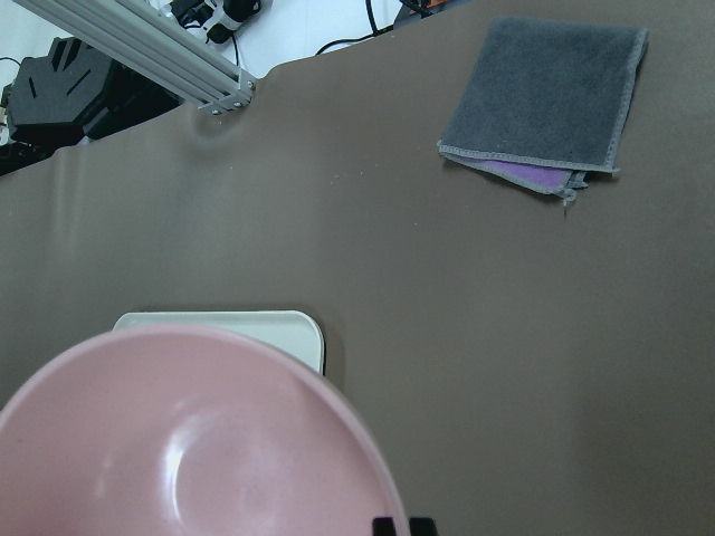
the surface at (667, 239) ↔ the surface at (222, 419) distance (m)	0.299
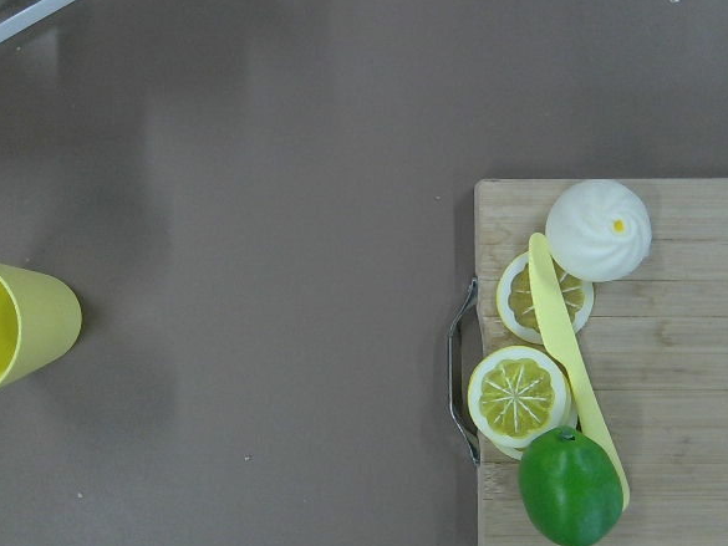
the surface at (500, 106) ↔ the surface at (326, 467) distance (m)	0.255
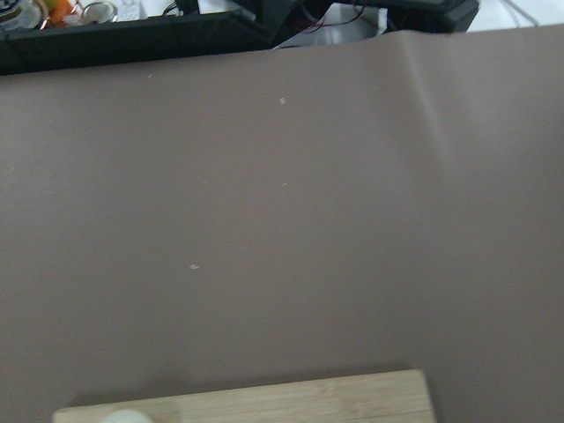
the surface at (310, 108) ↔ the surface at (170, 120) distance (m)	0.161
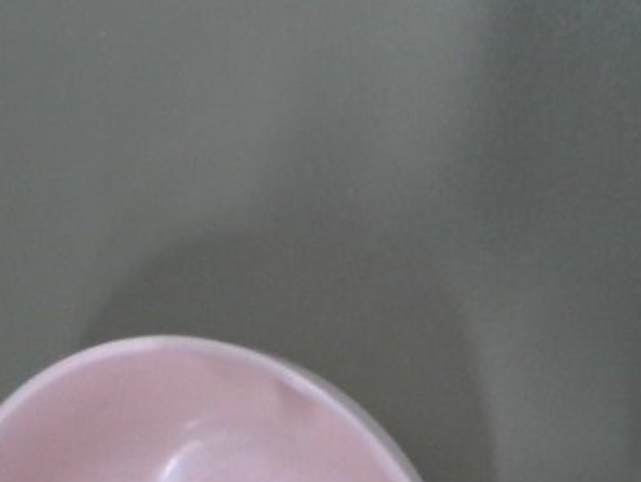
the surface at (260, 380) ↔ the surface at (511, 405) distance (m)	0.069
